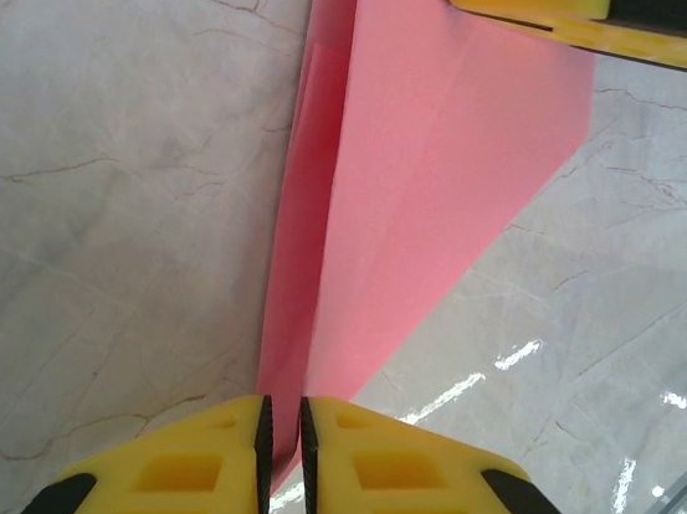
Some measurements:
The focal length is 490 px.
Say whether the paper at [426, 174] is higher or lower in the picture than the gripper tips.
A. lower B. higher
B
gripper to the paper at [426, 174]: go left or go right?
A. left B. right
B
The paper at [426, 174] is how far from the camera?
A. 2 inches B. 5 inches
B
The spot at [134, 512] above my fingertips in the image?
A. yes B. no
B
